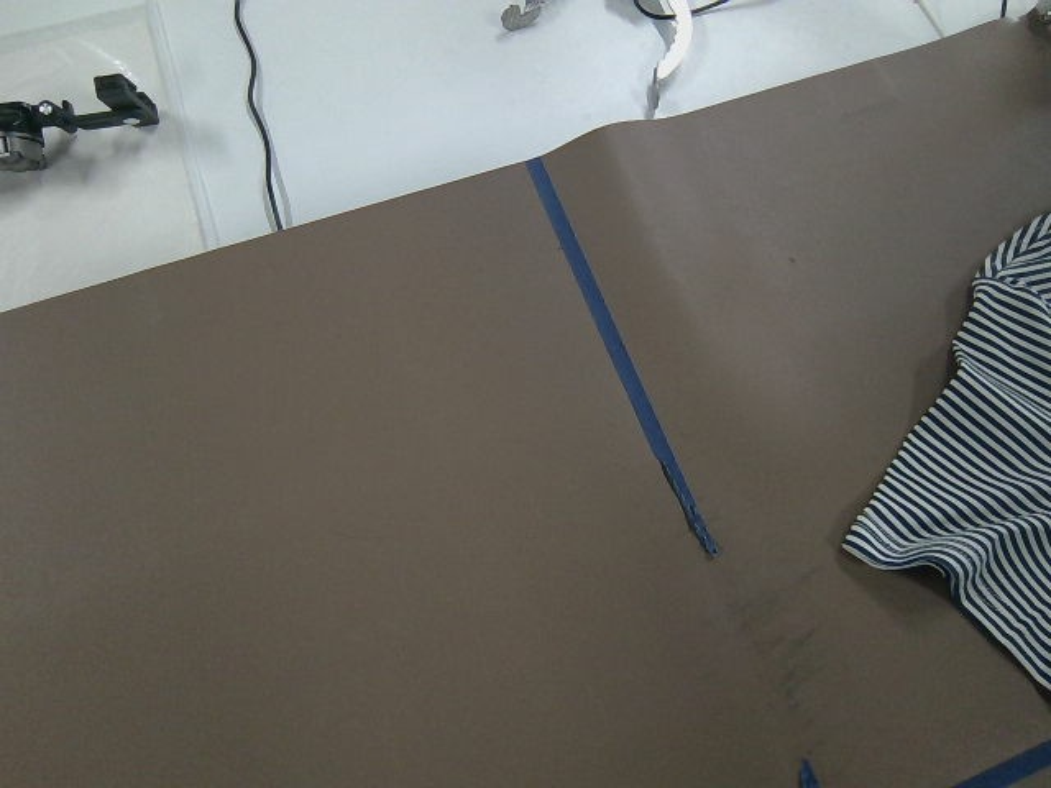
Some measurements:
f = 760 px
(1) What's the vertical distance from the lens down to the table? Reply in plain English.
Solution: It's 39.7cm up.
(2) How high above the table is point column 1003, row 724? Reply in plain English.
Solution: It's 0.0cm up.
